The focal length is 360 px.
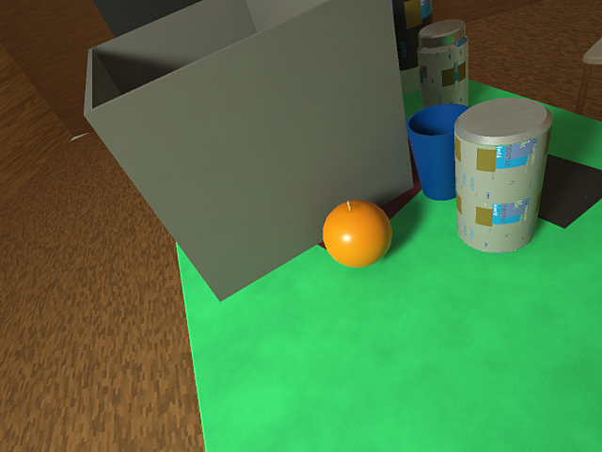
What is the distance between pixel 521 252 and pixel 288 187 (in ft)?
0.725

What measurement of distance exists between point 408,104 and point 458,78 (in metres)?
0.116

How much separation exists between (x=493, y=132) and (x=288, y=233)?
209 millimetres

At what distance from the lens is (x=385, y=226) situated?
1.103 feet

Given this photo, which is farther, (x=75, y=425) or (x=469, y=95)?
(x=75, y=425)

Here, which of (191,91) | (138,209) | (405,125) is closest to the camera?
(191,91)

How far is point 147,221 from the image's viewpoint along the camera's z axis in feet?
8.054

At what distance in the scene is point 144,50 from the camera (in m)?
0.566

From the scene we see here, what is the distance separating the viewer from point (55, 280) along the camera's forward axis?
7.428 ft

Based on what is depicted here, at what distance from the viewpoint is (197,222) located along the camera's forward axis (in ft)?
1.088

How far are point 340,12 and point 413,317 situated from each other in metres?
0.260

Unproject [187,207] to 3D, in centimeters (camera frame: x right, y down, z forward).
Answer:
(-10.0, -1.6, 32.0)

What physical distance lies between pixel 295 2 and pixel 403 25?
194 millimetres

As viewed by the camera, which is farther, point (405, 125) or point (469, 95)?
point (469, 95)

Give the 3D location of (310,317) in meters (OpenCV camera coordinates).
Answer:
(0.009, 0.086, 0.342)

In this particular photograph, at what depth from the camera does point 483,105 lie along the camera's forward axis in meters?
0.294

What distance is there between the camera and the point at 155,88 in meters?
0.264

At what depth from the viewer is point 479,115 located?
0.285m

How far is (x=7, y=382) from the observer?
68.22 inches

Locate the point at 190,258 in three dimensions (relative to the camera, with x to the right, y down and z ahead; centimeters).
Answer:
(-10.6, 3.1, 34.7)

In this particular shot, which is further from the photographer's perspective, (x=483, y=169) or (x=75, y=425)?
(x=75, y=425)

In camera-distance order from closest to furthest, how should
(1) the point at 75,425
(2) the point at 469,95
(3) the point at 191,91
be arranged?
(3) the point at 191,91, (2) the point at 469,95, (1) the point at 75,425

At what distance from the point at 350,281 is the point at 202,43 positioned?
474 millimetres
